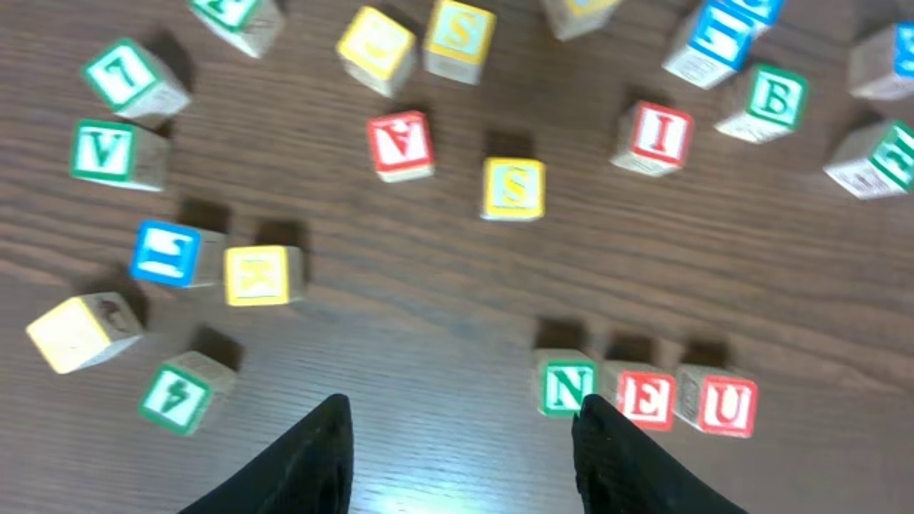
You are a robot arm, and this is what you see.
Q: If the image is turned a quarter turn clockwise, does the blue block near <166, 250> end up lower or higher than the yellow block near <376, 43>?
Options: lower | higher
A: higher
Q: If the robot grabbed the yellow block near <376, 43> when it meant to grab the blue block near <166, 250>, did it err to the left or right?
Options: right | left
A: right
